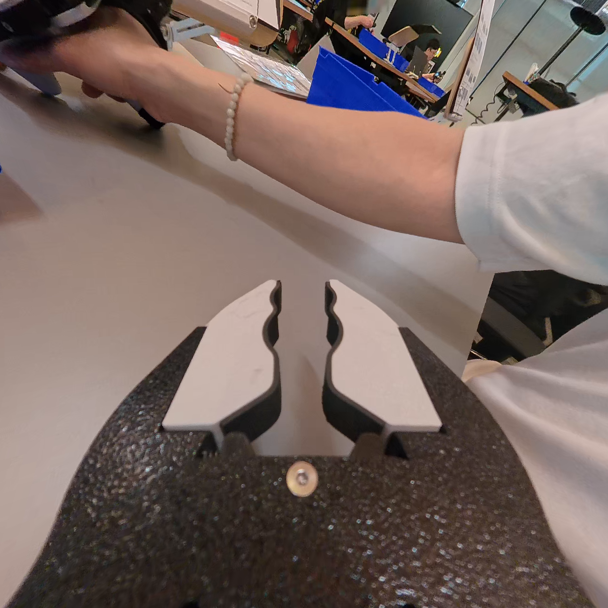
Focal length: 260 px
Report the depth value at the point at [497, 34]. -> ~485.1cm.
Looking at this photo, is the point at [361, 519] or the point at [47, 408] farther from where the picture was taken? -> The point at [47, 408].
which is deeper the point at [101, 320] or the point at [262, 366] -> The point at [101, 320].
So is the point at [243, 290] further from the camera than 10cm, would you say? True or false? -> True.
